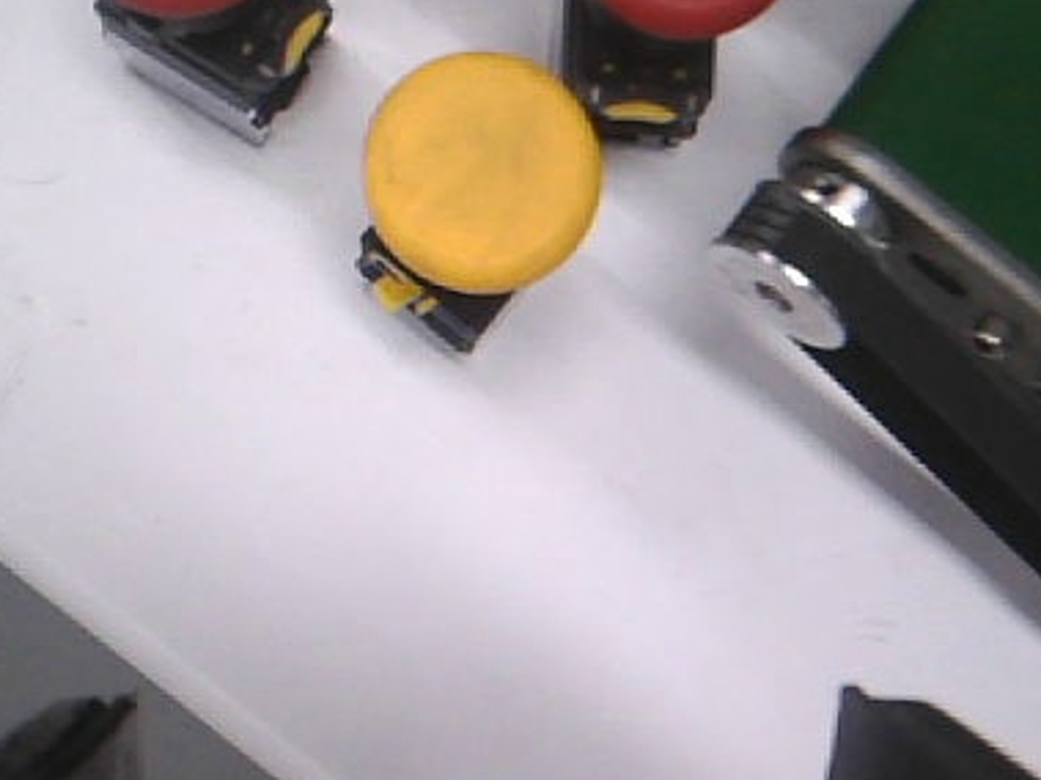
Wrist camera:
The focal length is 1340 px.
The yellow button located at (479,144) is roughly 3.7 centimeters across.
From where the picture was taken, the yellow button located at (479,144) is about 21.1 centimeters away.
